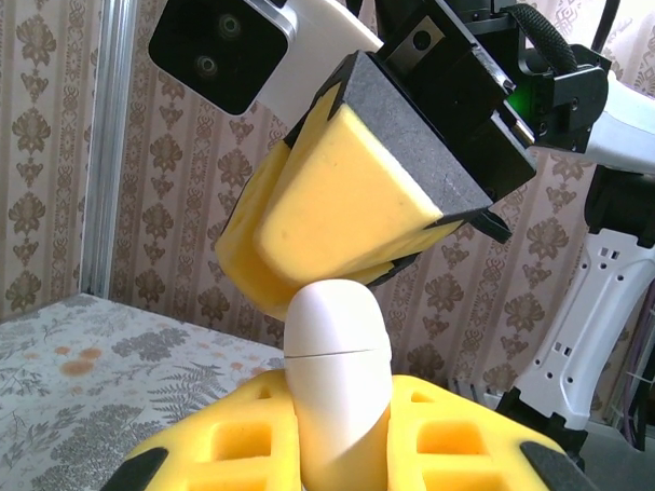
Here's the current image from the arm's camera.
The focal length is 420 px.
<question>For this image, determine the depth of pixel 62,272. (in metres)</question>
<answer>Around 0.803 metres</answer>
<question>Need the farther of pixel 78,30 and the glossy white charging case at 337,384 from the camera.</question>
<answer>Pixel 78,30</answer>
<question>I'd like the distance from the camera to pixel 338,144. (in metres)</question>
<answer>Around 0.090 metres</answer>
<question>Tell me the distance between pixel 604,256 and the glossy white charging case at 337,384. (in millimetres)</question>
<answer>Around 427 millimetres</answer>
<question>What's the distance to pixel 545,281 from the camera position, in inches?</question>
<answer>Around 27.9 inches</answer>
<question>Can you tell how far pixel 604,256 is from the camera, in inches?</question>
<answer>Around 15.8 inches</answer>
